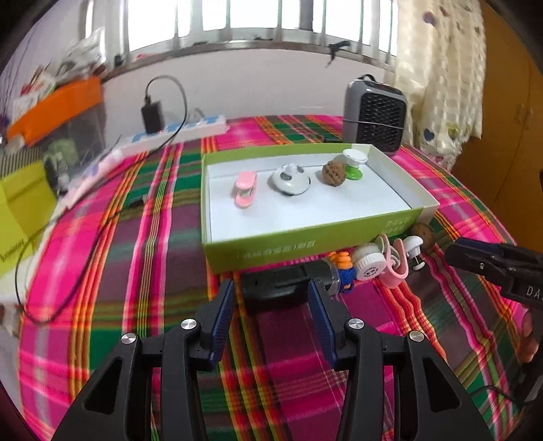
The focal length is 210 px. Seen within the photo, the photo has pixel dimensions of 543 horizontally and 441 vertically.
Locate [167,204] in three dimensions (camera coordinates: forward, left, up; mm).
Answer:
(217, 118, 30)

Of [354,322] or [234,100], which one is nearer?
[354,322]

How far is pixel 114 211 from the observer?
211 mm

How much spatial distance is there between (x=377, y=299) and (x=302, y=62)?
612mm

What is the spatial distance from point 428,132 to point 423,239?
68.4 centimetres

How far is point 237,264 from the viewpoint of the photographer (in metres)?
0.151

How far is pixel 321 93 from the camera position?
1.719 ft

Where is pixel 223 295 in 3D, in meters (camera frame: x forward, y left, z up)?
(0.098, 0.024, -0.032)

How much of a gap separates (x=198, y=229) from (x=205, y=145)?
216mm

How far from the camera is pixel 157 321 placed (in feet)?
0.409

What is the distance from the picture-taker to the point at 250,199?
0.207m

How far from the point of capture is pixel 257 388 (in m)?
0.098

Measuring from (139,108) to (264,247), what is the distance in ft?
1.829

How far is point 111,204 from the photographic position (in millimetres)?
221

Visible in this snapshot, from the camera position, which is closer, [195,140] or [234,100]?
[195,140]

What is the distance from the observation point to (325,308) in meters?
0.089

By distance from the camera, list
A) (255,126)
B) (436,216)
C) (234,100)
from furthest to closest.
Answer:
(234,100)
(255,126)
(436,216)

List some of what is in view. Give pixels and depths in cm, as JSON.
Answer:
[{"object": "white power strip", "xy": [198, 131], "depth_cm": 35.7}, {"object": "pink clip", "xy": [245, 188], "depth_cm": 19.3}, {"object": "white ribbed cap", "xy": [368, 266], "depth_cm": 13.7}, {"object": "shallow green-sided box", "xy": [272, 248], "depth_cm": 14.6}]
